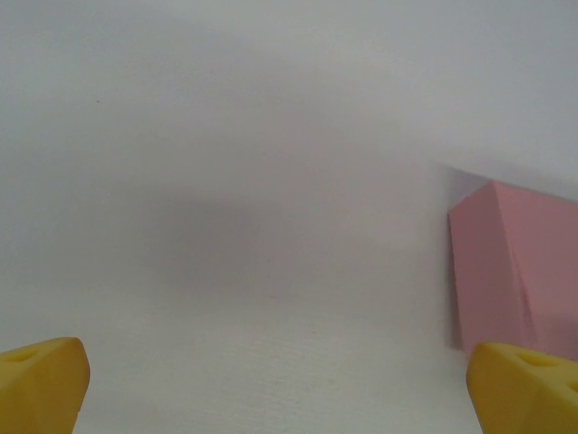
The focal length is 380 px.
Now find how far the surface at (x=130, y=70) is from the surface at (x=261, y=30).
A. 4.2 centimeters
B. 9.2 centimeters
B
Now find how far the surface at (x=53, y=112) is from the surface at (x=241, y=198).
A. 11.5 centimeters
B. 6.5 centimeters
A
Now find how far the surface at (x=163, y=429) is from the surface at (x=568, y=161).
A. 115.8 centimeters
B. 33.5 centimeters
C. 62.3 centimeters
B
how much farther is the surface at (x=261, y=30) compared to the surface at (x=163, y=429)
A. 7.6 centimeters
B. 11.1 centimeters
A
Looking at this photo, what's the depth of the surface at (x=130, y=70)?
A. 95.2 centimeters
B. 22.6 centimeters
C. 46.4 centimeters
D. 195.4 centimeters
B
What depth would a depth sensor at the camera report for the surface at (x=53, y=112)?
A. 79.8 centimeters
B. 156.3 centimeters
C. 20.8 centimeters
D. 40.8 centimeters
C
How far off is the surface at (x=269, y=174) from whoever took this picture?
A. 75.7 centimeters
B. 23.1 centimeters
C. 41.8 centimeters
B
